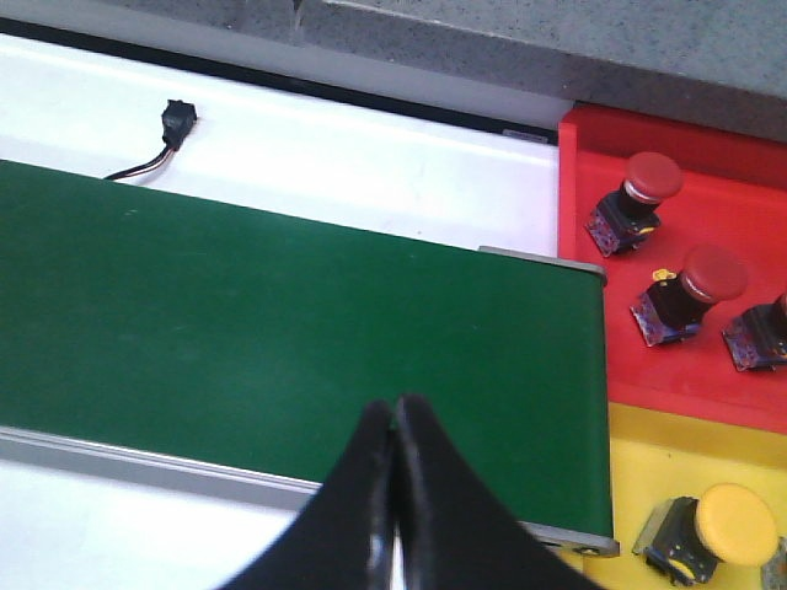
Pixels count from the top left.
Prompt: Is the yellow button seen at [735, 523] within reach for the gripper fingertips if they can only go 5.6 inches in a straight line? Reply YES or NO.
Response: NO

Prompt: Are the gripper's fingertips right or left of the red button seen at [654, 172] from this viewpoint?
Response: left

Prompt: To get the red button seen at [654, 172] onto the yellow button seen at [735, 523], is the required image direction down or up?
Response: down

